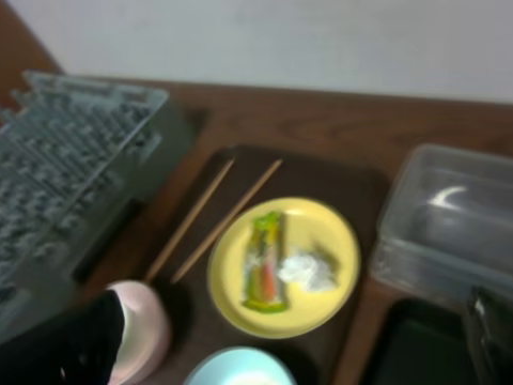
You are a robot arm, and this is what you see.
Along the gripper's pointing direction, the plate at (231, 267) lies ahead of the fingertips by 300 mm.
The tub at (504, 235) lies roughly 394 mm from the fingertips.
To reach the plate at (231, 267), the hand has to go left.
